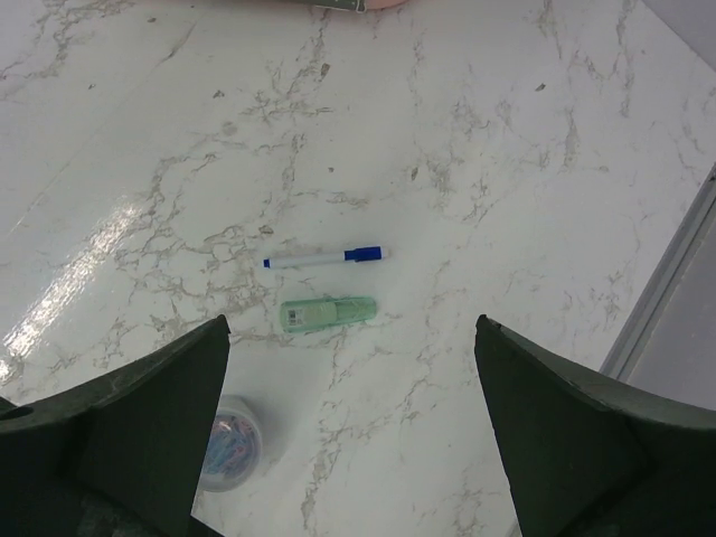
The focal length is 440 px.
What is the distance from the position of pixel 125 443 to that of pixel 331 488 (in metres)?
0.34

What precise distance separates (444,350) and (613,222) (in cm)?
23.8

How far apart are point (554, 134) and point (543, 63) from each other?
7.9 centimetres

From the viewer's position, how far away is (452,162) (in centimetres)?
43.1

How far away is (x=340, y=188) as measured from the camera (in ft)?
1.33

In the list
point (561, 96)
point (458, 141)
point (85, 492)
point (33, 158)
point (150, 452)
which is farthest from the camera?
point (561, 96)

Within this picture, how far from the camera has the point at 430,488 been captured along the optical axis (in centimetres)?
40.4

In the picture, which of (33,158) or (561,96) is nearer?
(33,158)

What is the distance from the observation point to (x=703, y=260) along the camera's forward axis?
0.51 meters

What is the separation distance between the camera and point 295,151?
398 mm

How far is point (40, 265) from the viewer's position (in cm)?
34.7

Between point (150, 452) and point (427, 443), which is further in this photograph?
point (427, 443)

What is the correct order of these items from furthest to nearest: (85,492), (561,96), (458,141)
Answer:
(561,96) > (458,141) > (85,492)

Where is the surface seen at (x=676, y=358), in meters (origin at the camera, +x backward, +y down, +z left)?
(-0.470, 0.097, -0.348)

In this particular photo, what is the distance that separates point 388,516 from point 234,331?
0.22 metres

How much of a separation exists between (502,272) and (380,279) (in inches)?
4.97

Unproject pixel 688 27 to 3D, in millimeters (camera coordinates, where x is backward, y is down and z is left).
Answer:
(-494, -275, -378)

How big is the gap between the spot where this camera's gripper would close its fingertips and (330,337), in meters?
0.25

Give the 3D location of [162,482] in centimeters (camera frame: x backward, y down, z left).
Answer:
(-9.9, 4.9, 4.4)

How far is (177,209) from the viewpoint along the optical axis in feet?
1.22

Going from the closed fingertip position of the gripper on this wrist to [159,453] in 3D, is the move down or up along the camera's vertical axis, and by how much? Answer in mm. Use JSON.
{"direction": "down", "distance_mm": 21}

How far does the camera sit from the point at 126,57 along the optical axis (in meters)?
0.37

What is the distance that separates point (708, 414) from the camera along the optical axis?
0.231 feet

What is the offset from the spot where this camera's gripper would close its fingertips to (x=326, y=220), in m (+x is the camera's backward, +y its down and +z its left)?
(-0.251, -0.065, 0.025)

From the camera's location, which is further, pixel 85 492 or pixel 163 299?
pixel 163 299

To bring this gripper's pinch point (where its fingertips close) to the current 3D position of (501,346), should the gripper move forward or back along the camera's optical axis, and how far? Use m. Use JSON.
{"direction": "back", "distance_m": 0.025}

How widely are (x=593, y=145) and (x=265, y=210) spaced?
35.6cm
